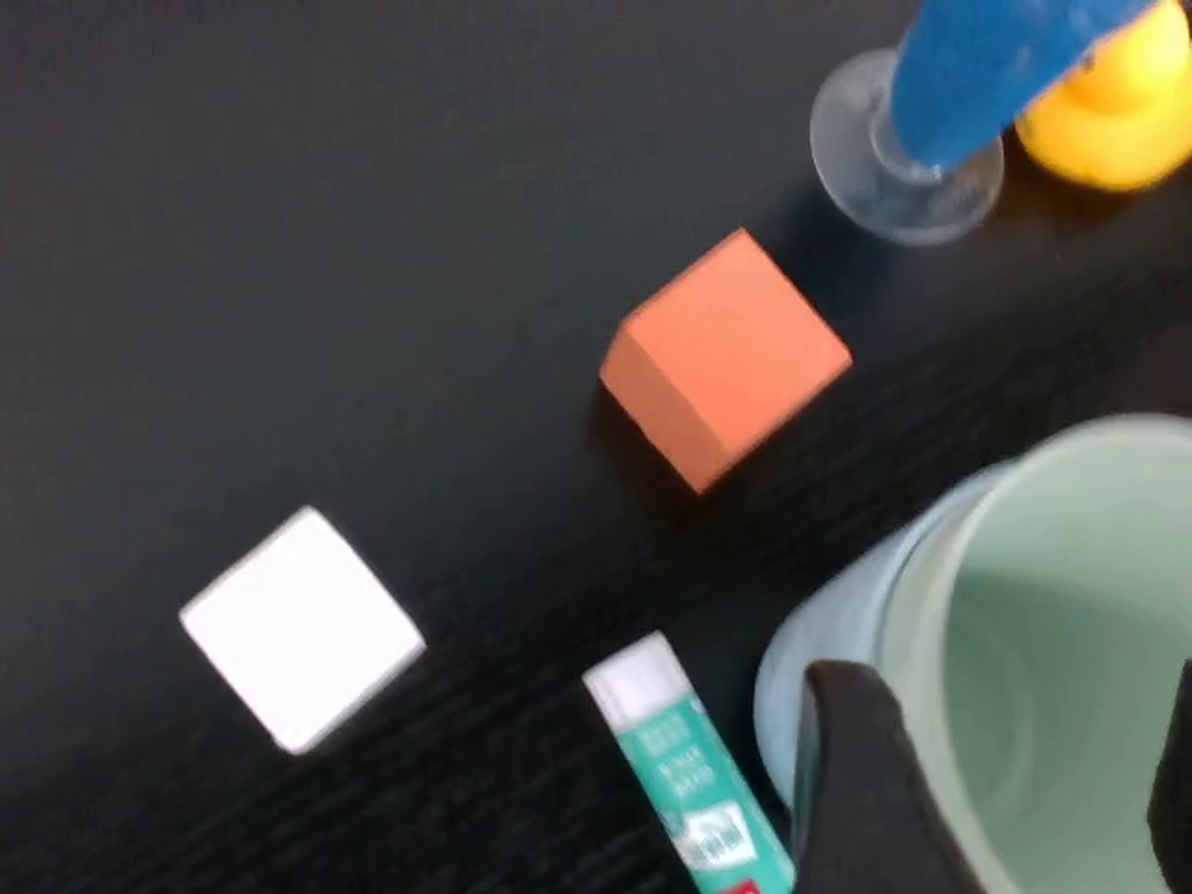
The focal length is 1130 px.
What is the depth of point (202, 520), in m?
0.269
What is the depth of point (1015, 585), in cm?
23.9
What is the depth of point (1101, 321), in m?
0.322
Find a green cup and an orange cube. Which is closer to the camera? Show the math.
Green cup: pixel (1064, 617), depth ≈ 23.2 cm
Orange cube: pixel (729, 352), depth ≈ 26.3 cm
Compare the depths: 23.2 < 26.3
Closer to the camera: green cup
